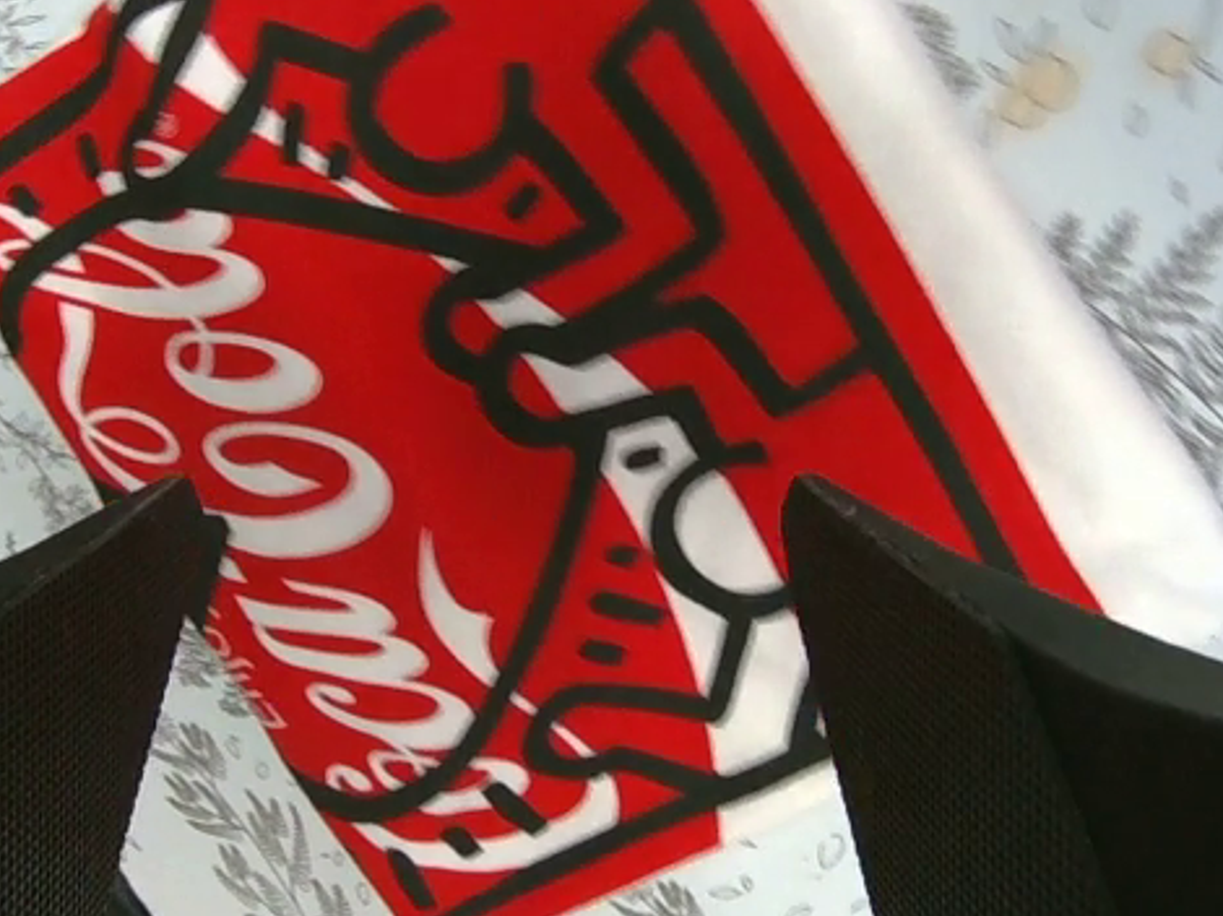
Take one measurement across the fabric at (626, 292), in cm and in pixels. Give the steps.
Actual size ≈ 18.3 cm
Opposite edges: (231, 538), (940, 97)
Apparent size = √((940 − 231)² + (538 − 97)²) = 835 px
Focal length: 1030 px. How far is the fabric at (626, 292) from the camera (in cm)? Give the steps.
Distance = focal length × actual size ÷ apparent size = 1030 × 18.3 ÷ 835 = 22.6 cm
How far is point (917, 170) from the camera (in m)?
0.211
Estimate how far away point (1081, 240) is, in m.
0.226
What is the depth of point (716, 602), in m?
0.237
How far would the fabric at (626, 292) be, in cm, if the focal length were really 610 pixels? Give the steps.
Distance = focal length × actual size ÷ apparent size = 610 × 18.3 ÷ 835 = 13.4 cm
